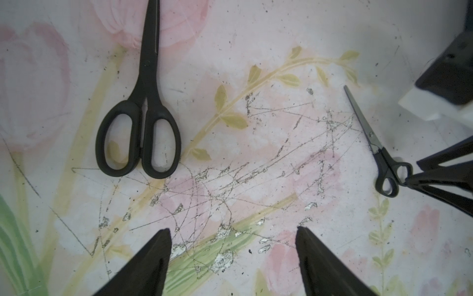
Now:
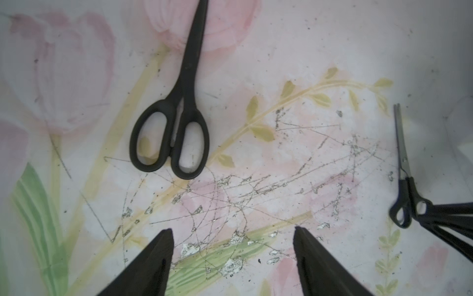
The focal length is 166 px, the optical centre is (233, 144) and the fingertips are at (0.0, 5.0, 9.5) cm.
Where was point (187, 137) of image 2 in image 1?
[157, 135]
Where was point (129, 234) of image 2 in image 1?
[109, 244]
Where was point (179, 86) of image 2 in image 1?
[140, 85]
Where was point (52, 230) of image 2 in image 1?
[24, 252]
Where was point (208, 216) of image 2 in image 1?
[190, 213]
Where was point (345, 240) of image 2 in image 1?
[335, 216]
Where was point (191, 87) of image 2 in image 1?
[154, 85]
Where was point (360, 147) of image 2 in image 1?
[336, 121]
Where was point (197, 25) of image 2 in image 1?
[150, 22]
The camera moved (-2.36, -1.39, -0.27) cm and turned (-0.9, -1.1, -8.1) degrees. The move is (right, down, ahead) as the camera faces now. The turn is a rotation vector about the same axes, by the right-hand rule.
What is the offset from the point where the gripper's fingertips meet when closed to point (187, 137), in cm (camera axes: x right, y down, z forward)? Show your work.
Match in image 1: (157, 135)
Lens distortion: small
Without the rotation = (157, 135) rotated by (0.9, 1.1, 8.1) degrees = (163, 122)
Parallax in x = 163 - 187 = -24 px
Pixels from centre = 163 - 233 = -70 px
Depth = (focal length * move right - pixels from centre * move ahead) / parallax = (166 * (-2.36) - (-70) * (-0.27)) / (-24) = (-391.76 - 18.9) / (-24) = -410.66 / (-24) = 17.1 cm
Right of the camera = (x - centre x) * depth / focal length = (187 - 233) * 17.1 / 166 = -4.7 cm
Down from the camera = (y - centre y) * depth / focal length = (137 - 144) * 17.1 / 166 = -0.7 cm
Offset = (right, down, depth) - fingertips = (-4.7, -0.7, 17.1) - (0.0, 5.0, 9.5) = (-4.7, -5.7, 7.6) cm
Between the fingers? no
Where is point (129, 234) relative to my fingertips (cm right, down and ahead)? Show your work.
Match in image 1: (109, 244)
Lens distortion: small
Without the rotation = (109, 244) rotated by (0.9, 1.1, 8.1) degrees = (103, 221)
Parallax in x = 103 - 129 = -26 px
Pixels from centre = 103 - 233 = -130 px
Depth = (focal length * move right - pixels from centre * move ahead) / parallax = (166 * (-2.36) - (-130) * (-0.27)) / (-26) = (-391.76 - 35.1) / (-26) = -426.86 / (-26) = 16.4 cm
Right of the camera ≈ -10.3 cm
Down from the camera ≈ 8.4 cm
Offset = (right, down, depth) - fingertips = (-10.3, 8.4, 16.4) - (0.0, 5.0, 9.5) = (-10.3, 3.4, 6.9) cm
Between the fingers? no
